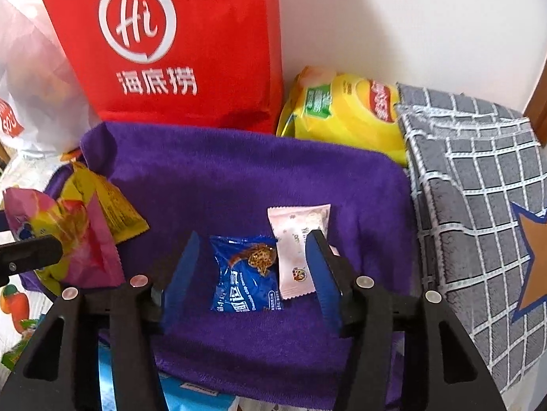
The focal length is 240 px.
Give the depth of the small blue cookie packet at <245, 275> relative to the camera. (Unit: inches) Answer: 6.4 inches
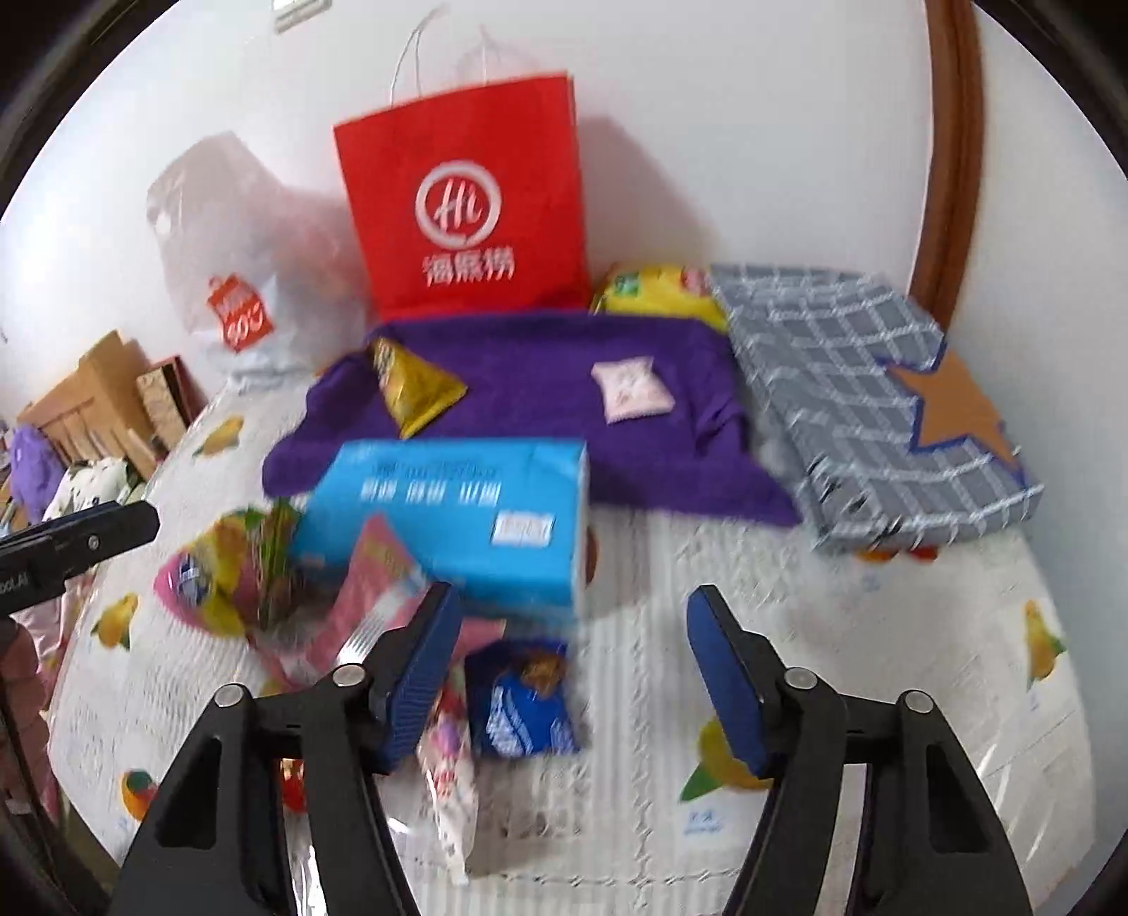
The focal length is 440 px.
Give the depth of the checked cloth relative to the camera. (Unit: inches) Answer: 11.9 inches
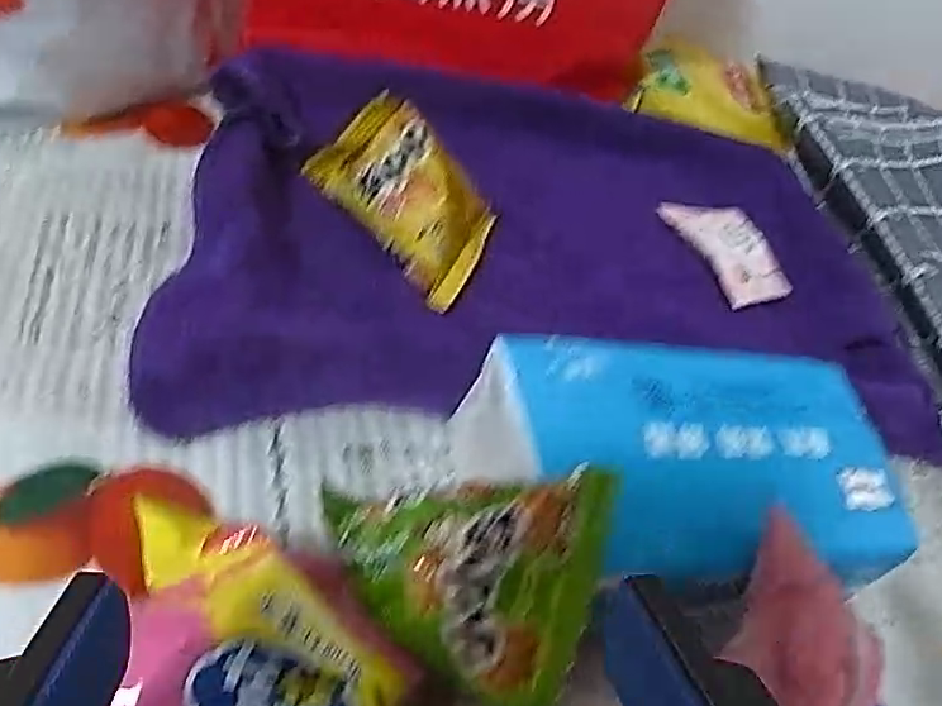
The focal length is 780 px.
Give the depth of the yellow snack packet at <401, 187> relative to the camera. (Unit: inches) Answer: 12.3 inches
